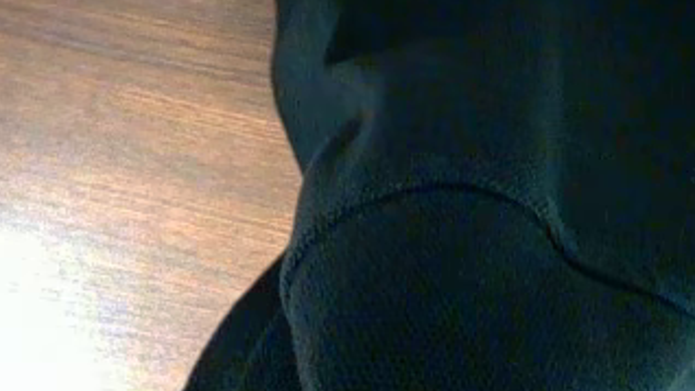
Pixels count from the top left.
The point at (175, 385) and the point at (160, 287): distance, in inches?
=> Around 2.2 in
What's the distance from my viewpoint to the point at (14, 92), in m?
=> Around 0.368 m
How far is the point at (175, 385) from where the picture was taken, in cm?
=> Around 39.2 cm
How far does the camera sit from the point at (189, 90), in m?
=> Around 0.358 m
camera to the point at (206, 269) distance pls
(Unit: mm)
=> Around 377 mm
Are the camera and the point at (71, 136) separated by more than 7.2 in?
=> Yes
